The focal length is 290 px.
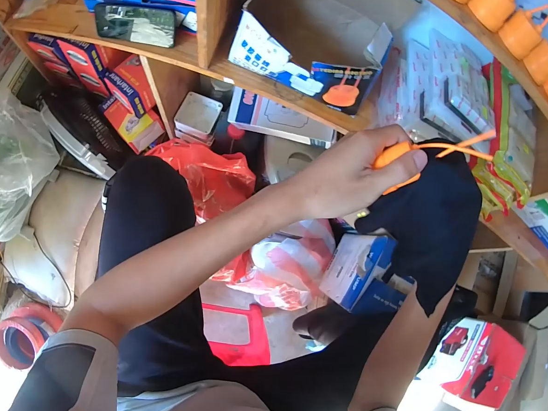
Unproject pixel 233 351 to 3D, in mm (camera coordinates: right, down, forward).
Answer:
(-81, 335, 588)

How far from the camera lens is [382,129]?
0.811 feet

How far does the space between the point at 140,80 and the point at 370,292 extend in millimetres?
776

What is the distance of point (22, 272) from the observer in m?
0.721

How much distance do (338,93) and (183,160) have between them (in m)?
0.430

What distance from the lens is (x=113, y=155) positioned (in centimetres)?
73.8

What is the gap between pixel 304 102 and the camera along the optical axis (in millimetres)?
454

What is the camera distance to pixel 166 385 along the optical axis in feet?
1.180

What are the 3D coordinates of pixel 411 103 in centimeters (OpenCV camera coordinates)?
(21.4, -15.0, 37.8)

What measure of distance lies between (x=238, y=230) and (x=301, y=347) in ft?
3.106

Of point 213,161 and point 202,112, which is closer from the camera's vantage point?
point 213,161

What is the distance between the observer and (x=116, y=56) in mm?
601

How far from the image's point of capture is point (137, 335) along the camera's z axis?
322 mm

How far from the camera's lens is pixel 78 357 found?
0.572ft

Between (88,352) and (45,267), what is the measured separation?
0.803m

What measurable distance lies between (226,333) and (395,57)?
1015 mm

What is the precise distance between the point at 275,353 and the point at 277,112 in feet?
2.845

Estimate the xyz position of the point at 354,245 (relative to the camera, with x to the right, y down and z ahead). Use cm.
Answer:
(22.0, 10.6, 75.4)

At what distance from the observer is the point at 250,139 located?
0.737m
